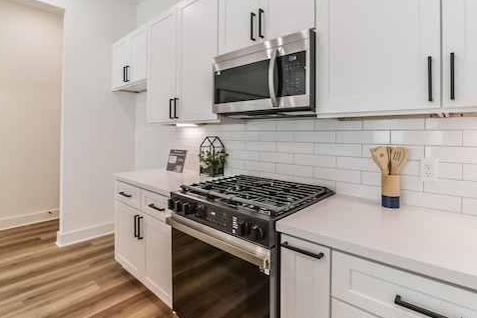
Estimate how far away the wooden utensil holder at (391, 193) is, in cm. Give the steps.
Edge pixels: (390, 174), (390, 208)
True size parallel to the image plane ≈ 17.6 cm
Apparent size = 208 - 174 = 34 px
Focal length ≈ 260 px
Depth = focal length · true size / apparent size = 260 · 17.6 / 34 = 134.6 cm
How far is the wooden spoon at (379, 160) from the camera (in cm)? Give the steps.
Edge pixels: (378, 146), (385, 175)
True size parallel to the image plane ≈ 15.7 cm
Apparent size = √((385 - 378)² + (175 - 146)²) = 30 px
Depth = focal length · true size / apparent size = 260 · 15.7 / 30 = 136.1 cm
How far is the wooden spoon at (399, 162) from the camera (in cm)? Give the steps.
Edge pixels: (398, 146), (398, 174)
True size parallel to the image plane ≈ 14.9 cm
Apparent size = 174 - 146 = 28 px
Depth = focal length · true size / apparent size = 260 · 14.9 / 28 = 138.4 cm
